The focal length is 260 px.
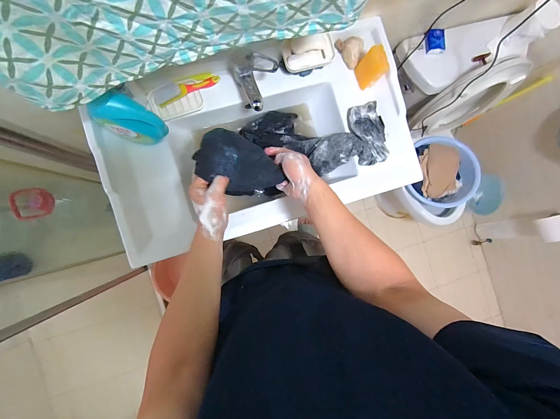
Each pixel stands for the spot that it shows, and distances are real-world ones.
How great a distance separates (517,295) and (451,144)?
3.762 feet

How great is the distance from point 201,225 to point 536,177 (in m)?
1.535

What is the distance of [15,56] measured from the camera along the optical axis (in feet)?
0.970

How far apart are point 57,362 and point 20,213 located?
0.932 m

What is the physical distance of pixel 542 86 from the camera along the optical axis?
3.437ft

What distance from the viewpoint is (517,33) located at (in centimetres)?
82.2

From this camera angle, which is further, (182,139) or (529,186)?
(529,186)

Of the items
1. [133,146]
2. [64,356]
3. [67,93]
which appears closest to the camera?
[67,93]

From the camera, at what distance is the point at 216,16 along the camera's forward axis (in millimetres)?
345

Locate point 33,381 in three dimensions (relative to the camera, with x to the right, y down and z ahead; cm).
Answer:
(-124.3, 86.6, 129.4)

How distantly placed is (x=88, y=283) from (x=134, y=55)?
166.4cm

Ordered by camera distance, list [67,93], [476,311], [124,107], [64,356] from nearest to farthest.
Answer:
[67,93] → [124,107] → [64,356] → [476,311]

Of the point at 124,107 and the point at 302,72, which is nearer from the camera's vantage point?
the point at 124,107

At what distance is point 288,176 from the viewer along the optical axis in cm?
51.9

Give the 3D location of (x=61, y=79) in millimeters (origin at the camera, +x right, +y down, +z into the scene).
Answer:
(-293, -174, 345)

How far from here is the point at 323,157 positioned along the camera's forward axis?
0.728 m

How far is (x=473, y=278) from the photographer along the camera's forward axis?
1662mm

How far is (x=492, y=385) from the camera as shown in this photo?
19.5 cm

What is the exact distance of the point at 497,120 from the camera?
1256 millimetres

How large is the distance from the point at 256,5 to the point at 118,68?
0.217 metres

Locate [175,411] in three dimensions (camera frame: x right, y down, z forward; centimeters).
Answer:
(-12.0, 23.4, 29.7)

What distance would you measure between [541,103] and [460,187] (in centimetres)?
44.0

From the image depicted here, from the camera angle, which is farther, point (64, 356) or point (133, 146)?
point (64, 356)
